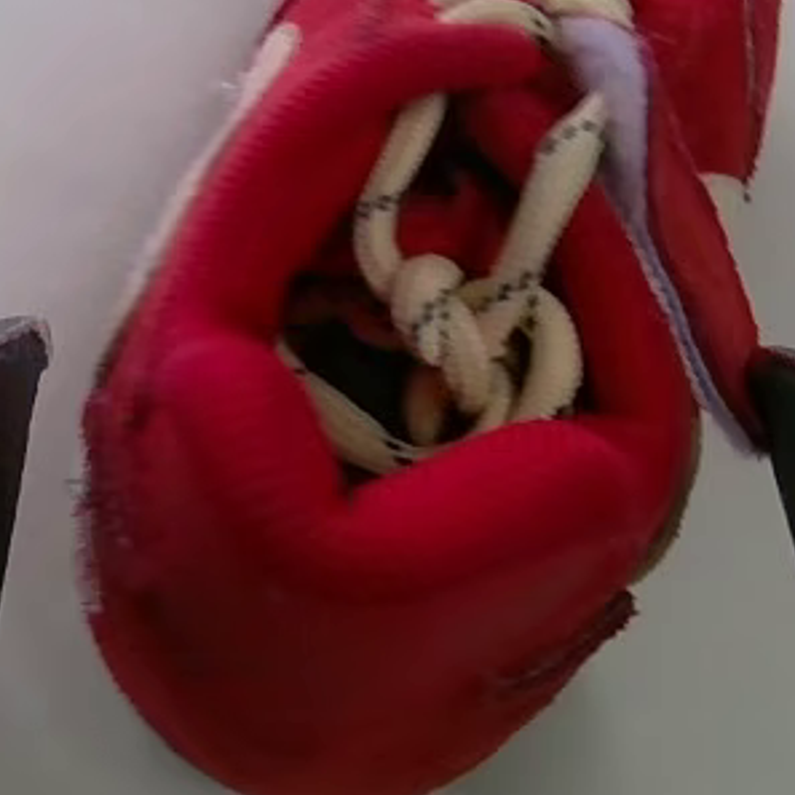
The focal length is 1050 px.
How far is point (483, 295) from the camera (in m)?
0.094
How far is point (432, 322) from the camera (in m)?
0.091
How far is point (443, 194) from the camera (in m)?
0.099
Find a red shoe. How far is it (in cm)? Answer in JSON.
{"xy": [330, 606], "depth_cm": 7.9}
